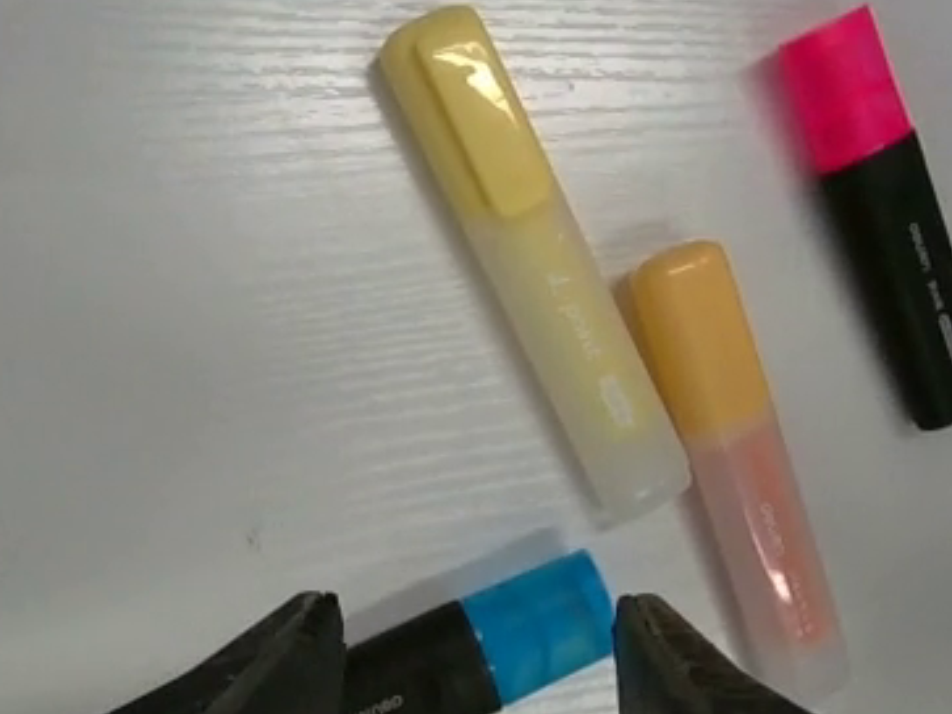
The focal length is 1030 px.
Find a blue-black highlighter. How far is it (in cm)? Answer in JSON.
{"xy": [449, 668], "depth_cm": 22.1}
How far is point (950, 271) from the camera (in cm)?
25.8
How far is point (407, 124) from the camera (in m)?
0.223
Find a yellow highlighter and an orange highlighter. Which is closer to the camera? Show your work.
Yellow highlighter: at (444, 72), depth ≈ 21.0 cm
Orange highlighter: at (696, 334), depth ≈ 23.1 cm
Depths: 21.0 < 23.1
Closer: yellow highlighter
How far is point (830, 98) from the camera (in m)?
0.243
